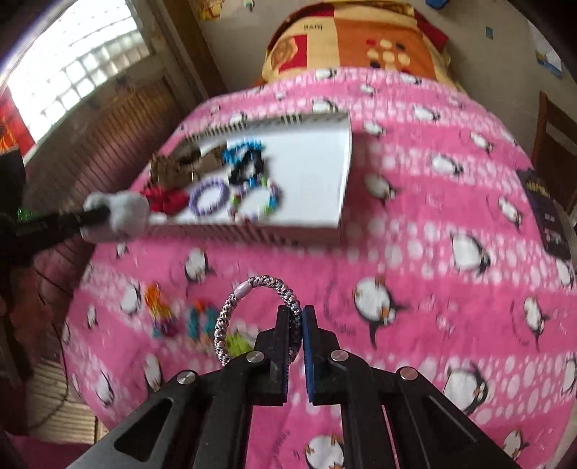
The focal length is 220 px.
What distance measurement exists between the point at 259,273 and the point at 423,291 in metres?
0.15

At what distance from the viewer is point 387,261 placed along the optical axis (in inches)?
7.56

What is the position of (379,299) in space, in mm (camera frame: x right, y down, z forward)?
(75, 37, 177)

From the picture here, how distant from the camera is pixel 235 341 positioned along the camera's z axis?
18.3cm

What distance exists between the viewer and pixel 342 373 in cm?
7.2

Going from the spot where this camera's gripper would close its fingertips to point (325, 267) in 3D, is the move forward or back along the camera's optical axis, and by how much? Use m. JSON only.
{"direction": "forward", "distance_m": 0.074}

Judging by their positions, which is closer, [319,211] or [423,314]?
[423,314]

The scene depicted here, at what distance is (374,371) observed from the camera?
0.07 m

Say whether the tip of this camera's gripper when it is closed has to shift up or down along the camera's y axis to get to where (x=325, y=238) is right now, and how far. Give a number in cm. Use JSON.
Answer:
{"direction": "up", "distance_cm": 5.3}

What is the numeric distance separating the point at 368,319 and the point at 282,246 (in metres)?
0.11

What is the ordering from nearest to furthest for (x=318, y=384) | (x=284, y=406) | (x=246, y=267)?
(x=318, y=384)
(x=284, y=406)
(x=246, y=267)

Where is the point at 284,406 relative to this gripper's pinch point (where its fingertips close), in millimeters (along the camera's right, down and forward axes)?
(-6, 84, 20)

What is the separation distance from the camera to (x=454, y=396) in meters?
0.12

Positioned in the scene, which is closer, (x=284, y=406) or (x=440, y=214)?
(x=284, y=406)

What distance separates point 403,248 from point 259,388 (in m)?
0.18

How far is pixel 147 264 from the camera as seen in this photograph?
0.868 feet

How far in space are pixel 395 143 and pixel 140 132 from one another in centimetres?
68.4

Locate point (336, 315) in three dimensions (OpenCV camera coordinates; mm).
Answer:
(38, 50, 178)

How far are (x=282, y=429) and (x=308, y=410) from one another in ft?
0.09

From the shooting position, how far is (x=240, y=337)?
187mm

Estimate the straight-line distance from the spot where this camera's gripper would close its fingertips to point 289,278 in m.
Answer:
0.08

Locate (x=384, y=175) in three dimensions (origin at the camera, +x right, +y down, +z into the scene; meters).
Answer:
(0.117, -0.100, 0.246)

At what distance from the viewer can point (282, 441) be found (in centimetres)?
13.2

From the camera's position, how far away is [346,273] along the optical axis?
196 millimetres

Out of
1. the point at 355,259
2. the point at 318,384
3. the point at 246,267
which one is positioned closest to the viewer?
the point at 318,384

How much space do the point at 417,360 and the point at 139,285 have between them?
32.5cm
